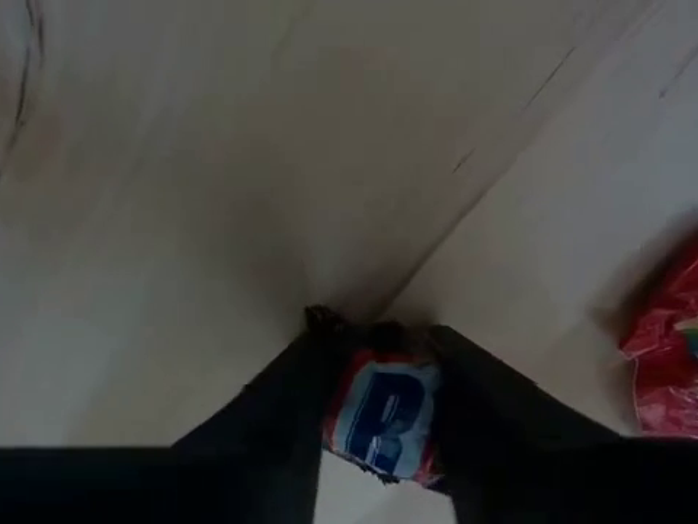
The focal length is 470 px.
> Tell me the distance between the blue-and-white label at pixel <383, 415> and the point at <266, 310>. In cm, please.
3.2 cm.
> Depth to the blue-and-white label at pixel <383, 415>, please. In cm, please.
8.8 cm.
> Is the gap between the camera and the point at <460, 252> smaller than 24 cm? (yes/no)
Yes.
